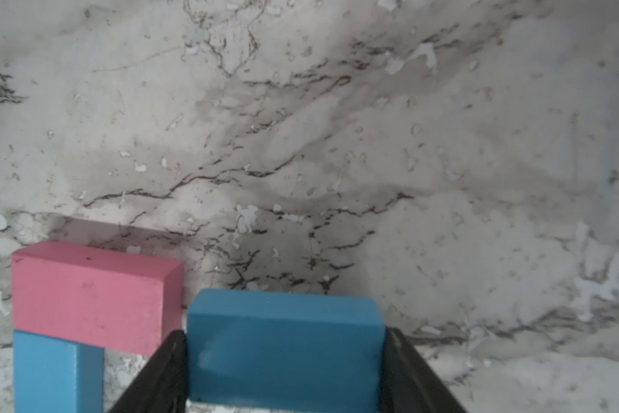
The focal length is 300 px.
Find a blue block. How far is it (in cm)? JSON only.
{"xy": [281, 350], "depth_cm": 8.7}
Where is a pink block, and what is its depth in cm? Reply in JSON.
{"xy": [89, 296], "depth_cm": 10.8}
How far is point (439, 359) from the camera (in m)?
0.108
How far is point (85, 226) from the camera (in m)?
0.122
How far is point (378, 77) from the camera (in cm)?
10.0
